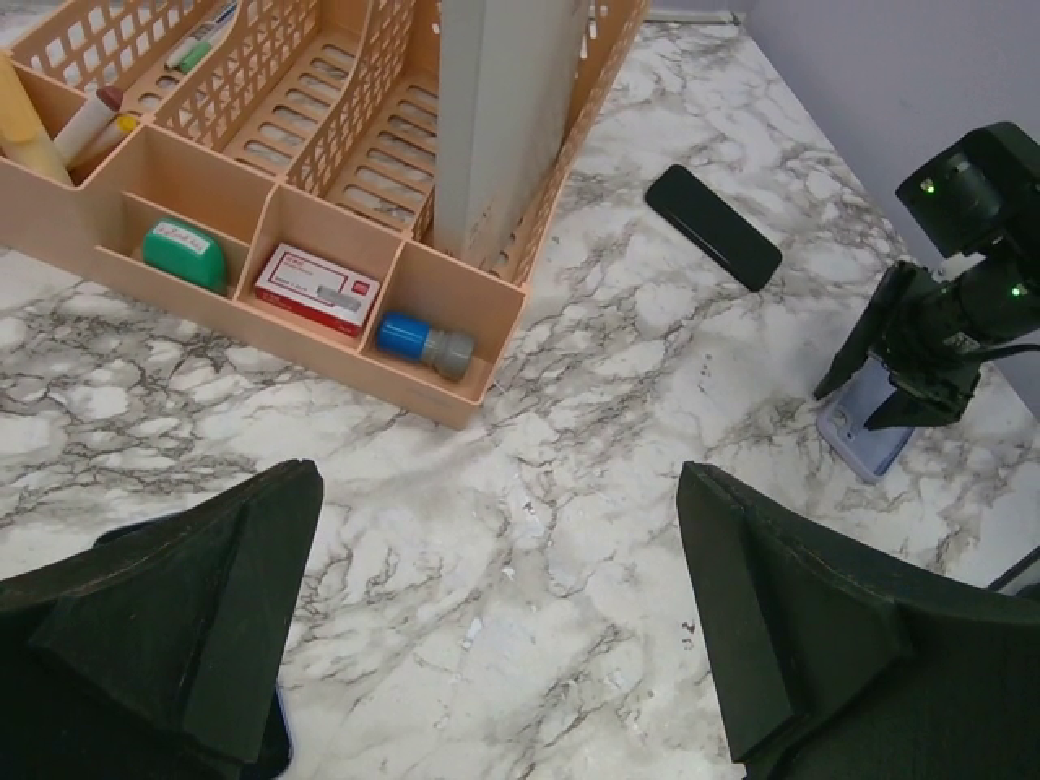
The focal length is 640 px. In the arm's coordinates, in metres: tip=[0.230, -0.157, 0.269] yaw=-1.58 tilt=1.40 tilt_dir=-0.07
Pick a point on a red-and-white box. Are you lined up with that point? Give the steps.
Red-and-white box: pixel (317, 288)
Going straight down, the gripper lands at: (366, 643)
Offset right in the image ~ -0.061 m
Offset up in the image ~ 0.202 m
Image right, in the arm's axes = (cos(yaw), sin(yaw)) = (cos(-1.58), sin(-1.58)) = (-0.009, -1.000)
Image up, in the arm's axes = (-sin(yaw), cos(yaw)) = (1.000, -0.009)
Move = offset right * image right + offset up * image up = -0.061 * (-0.009, -1.000) + 0.202 * (1.000, -0.009) = (0.203, 0.059) m
Target = tip + move = (0.230, -0.157) + (0.203, 0.059) = (0.433, -0.098) m
Distance to move = sqrt(0.203**2 + 0.059**2) = 0.211 m
Lined up (within 0.02 m)? 0.211 >= 0.02, so no
